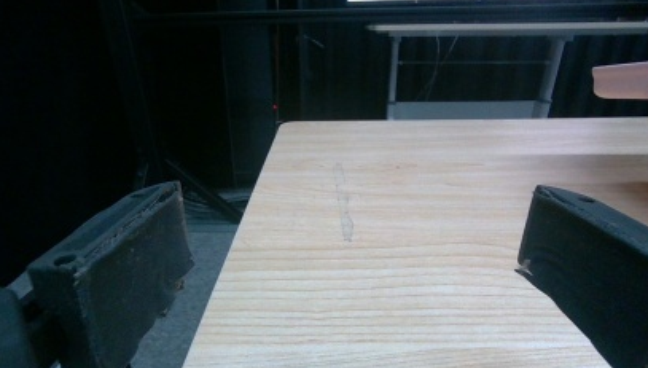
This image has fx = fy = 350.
depth of the surface at column 583, row 349 ... 0.15 meters
the surface at column 430, row 96 camera distance ... 1.38 meters
Euclidean distance the surface at column 583, row 349 to the surface at column 456, row 70 ... 1.35 meters
the surface at column 575, row 75 distance to camera ... 1.37 meters
distance from the surface at column 255, row 83 to the surface at column 430, row 96 ... 0.69 meters
the surface at column 456, row 70 distance to camera ... 1.34 meters
